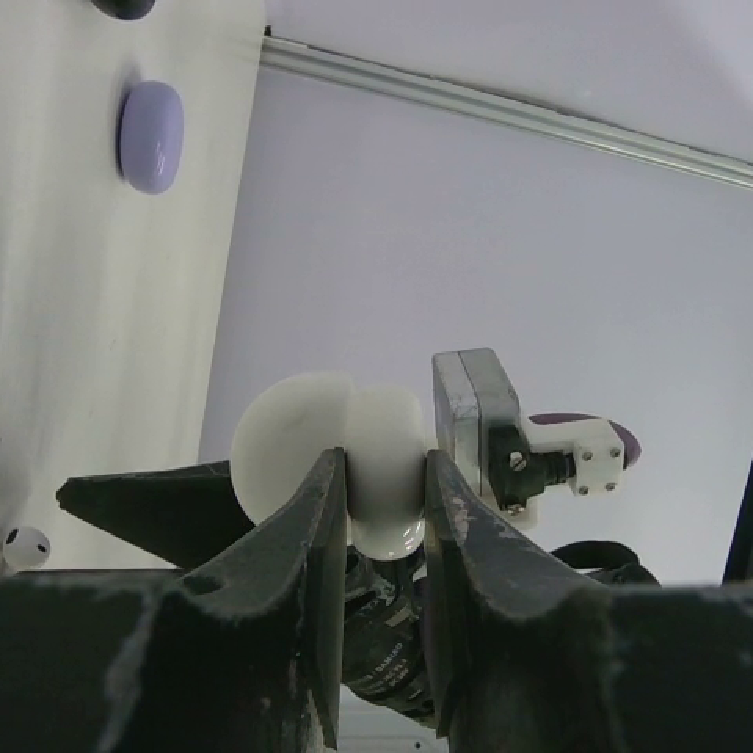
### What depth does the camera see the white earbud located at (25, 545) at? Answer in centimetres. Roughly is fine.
21 centimetres

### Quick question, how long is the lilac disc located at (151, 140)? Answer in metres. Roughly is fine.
0.05 metres

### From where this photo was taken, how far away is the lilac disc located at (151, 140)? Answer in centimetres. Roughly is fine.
26 centimetres

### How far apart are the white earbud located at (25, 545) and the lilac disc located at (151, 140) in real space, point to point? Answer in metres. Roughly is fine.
0.17 metres

